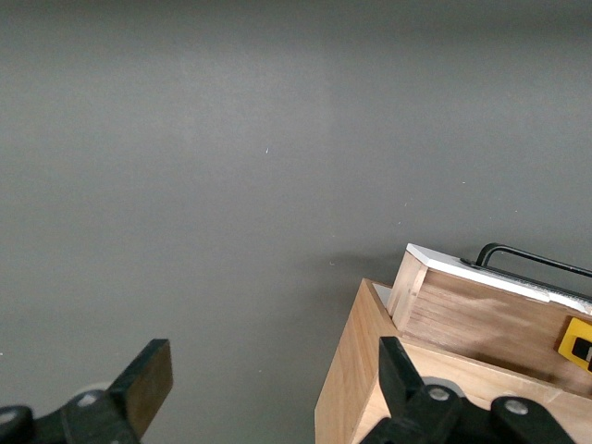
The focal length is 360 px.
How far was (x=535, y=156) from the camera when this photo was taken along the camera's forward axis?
0.541 meters

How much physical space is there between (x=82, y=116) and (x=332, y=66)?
389 mm

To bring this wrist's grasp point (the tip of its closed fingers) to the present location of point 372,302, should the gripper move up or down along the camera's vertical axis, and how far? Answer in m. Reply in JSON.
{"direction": "down", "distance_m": 0.043}

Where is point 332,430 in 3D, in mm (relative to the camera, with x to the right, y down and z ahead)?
(46, 278, 484)

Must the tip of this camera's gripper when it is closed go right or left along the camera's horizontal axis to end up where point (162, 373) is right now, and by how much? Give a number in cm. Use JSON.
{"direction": "left", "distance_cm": 4.4}

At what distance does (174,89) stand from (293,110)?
0.183 meters

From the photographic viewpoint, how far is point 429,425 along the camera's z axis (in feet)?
0.295

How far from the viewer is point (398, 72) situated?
525mm

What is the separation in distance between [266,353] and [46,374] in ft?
1.289

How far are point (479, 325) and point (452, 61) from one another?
37.3cm

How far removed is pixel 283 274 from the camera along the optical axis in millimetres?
584

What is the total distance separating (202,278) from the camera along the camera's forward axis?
0.589 meters

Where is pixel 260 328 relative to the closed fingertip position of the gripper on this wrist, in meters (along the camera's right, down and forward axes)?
(-0.054, 0.111, 0.437)

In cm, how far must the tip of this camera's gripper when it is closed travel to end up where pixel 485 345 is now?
39.7

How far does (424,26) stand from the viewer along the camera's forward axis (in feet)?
1.684

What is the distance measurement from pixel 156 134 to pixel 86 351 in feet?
1.293

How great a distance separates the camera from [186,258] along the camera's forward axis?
583mm

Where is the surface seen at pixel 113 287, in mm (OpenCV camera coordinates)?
(-310, 102, 595)

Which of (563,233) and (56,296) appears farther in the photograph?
(56,296)

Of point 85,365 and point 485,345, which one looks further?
point 85,365

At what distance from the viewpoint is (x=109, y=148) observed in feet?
1.821

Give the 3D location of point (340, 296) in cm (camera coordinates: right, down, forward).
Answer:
(6.9, 11.6, 58.8)

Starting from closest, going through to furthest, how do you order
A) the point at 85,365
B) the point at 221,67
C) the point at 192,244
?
the point at 221,67 < the point at 192,244 < the point at 85,365

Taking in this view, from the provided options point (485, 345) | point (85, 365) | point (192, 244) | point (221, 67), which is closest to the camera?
point (485, 345)

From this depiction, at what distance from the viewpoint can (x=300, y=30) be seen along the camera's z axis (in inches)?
20.43

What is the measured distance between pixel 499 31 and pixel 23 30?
697 mm

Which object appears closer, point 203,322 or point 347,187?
point 347,187
